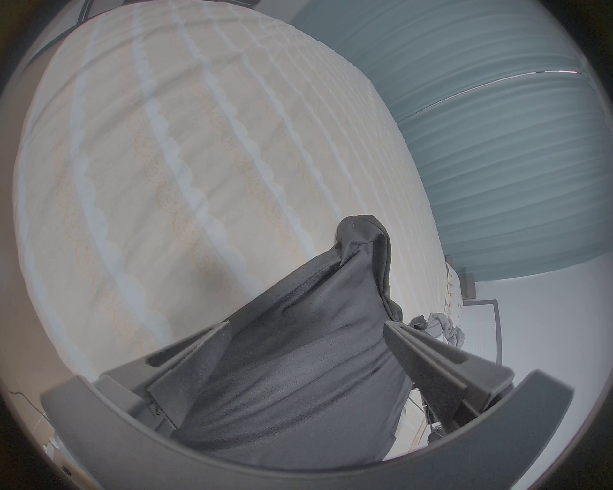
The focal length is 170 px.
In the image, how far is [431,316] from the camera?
1.703 ft

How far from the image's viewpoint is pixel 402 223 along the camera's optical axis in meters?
0.417

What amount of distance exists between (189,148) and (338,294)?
21.0cm

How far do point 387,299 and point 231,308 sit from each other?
25.1 centimetres

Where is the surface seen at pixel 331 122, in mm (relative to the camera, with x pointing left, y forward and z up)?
(-49, 268, 233)

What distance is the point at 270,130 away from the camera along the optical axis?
17.4 centimetres

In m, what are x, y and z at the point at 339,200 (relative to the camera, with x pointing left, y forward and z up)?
(-0.049, 0.237, 0.066)

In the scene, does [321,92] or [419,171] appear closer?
[321,92]

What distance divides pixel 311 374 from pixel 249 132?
0.882ft

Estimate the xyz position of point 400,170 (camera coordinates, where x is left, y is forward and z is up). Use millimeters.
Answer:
(-355, 539, 279)

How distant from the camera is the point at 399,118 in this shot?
3.339 ft

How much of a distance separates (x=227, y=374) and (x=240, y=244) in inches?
4.25

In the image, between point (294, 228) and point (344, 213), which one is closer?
point (294, 228)

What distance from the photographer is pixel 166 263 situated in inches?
3.80

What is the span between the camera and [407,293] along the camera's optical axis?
0.370 meters

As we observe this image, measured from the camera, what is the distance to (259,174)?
158 millimetres

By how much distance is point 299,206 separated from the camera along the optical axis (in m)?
0.185

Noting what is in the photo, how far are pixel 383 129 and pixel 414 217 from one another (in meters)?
0.372

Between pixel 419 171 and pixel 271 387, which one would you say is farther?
pixel 419 171

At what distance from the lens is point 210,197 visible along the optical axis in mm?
124

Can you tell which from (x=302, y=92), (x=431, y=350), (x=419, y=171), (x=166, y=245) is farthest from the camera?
(x=419, y=171)

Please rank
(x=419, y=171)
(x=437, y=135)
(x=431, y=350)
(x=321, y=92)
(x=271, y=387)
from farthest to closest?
(x=419, y=171), (x=437, y=135), (x=321, y=92), (x=271, y=387), (x=431, y=350)

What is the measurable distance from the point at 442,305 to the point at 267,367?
1083mm
